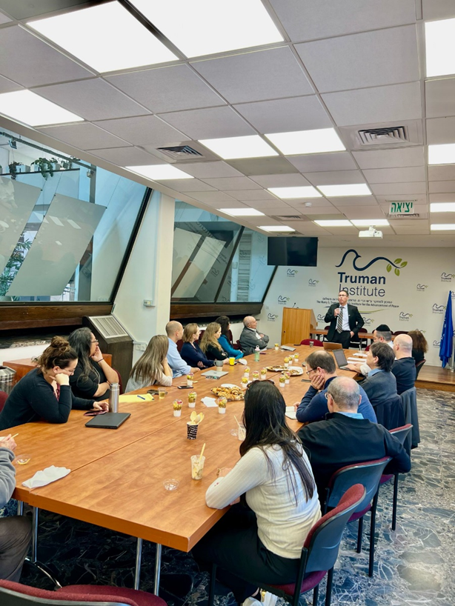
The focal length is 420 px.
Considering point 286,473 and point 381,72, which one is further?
point 381,72

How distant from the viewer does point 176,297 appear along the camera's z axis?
9.04 metres

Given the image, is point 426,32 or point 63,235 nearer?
point 426,32

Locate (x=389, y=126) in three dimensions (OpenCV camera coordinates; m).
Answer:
(1.33, -1.45, 3.47)

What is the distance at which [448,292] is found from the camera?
11070 mm

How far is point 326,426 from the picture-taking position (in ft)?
8.29

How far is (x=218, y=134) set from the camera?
3.91 meters

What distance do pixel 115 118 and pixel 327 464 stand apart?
3.24 meters

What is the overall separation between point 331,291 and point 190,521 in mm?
11194

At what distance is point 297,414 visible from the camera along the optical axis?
3.36 meters

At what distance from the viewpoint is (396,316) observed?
11.6 meters

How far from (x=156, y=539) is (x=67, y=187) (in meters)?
5.37

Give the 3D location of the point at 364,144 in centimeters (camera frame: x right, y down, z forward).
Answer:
(126, -146, 390)

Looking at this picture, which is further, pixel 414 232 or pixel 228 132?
pixel 414 232

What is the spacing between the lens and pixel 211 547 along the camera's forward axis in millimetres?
2045

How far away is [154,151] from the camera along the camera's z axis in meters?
4.55

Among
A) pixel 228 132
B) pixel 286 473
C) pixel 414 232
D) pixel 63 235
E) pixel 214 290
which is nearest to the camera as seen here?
pixel 286 473

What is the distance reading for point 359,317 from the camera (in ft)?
28.7

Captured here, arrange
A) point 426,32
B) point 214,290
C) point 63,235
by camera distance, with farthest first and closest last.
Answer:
point 214,290 > point 63,235 > point 426,32

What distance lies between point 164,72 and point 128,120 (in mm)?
1018

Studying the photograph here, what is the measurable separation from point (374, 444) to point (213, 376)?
247 centimetres

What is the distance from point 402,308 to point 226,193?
24.1 ft

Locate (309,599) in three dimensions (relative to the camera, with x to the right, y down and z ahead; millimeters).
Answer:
(472, 1711, 2439)
